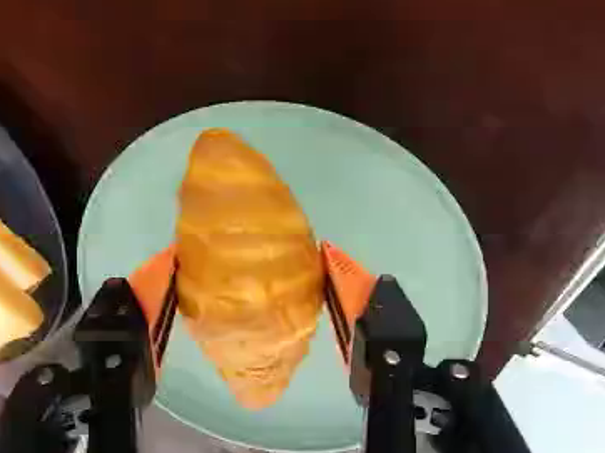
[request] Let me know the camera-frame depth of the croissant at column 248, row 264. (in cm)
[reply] 15.2 cm.
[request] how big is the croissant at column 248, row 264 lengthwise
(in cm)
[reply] 12.1 cm.
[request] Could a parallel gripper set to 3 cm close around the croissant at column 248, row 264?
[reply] Nope.
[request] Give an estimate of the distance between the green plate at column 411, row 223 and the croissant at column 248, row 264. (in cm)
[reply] 11.3 cm.
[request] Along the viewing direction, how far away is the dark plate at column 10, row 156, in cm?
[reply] 25.4 cm.
